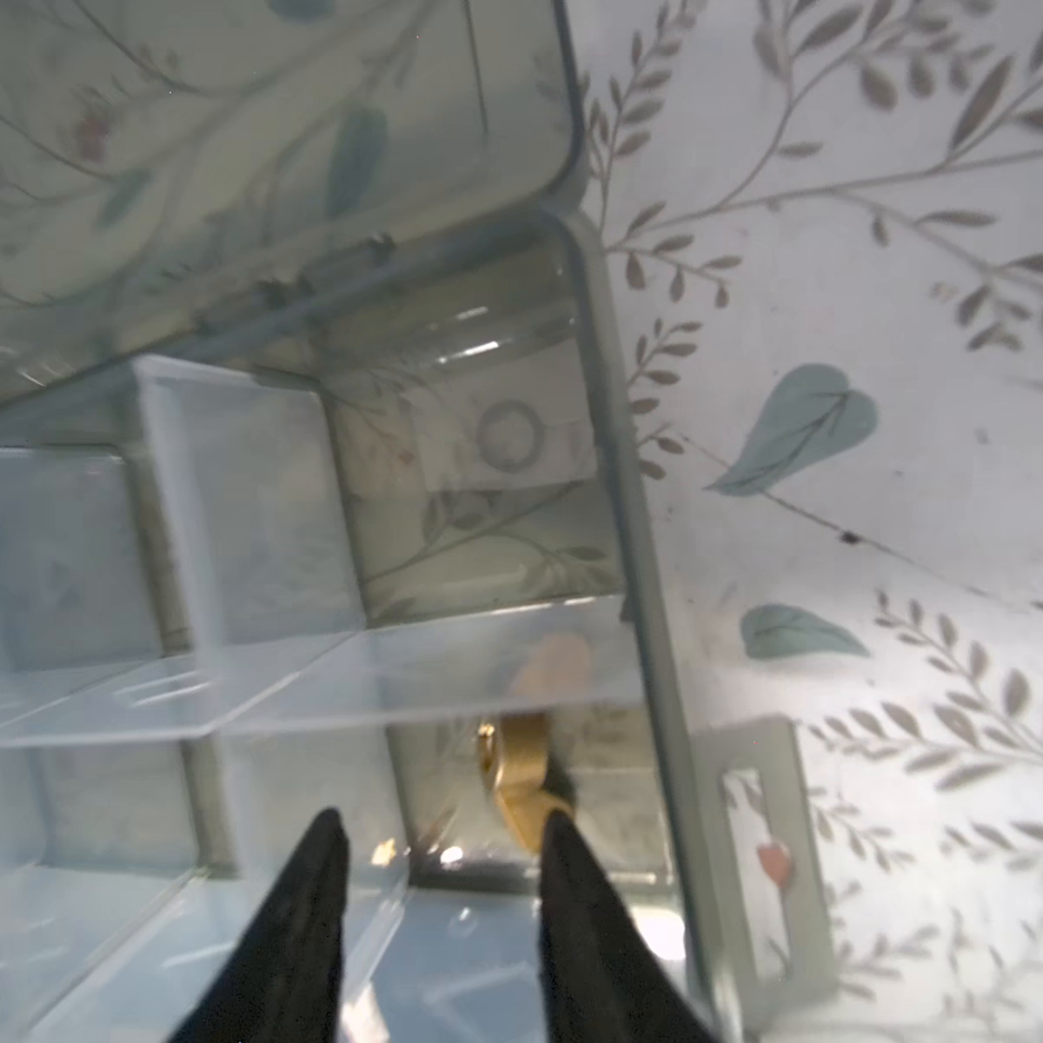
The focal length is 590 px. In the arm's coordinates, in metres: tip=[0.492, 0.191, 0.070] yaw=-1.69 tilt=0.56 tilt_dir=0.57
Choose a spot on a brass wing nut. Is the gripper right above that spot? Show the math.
Brass wing nut: pixel (519, 776)
Spot straight below the gripper: (501, 741)
Error right in the image ≈ 0.004 m
Error up in the image ≈ -0.008 m
Image right, in the arm's axes = (cos(yaw), sin(yaw)) = (cos(-1.69), sin(-1.69)) = (-0.119, -0.993)
Image up, in the arm's axes = (-sin(yaw), cos(yaw)) = (0.993, -0.119)
Move = error right × image right + error up × image up = 0.004 × (-0.119, -0.993) + (-0.008) × (0.993, -0.119) = (-0.008, -0.003) m
Target = tip + move = (0.492, 0.191) + (-0.008, -0.003) = (0.484, 0.188) m
Distance to move = √((-0.008)² + (-0.003)²) = 0.009 m
Lined up (within 0.02 m)? 0.009 < 0.02, so yes
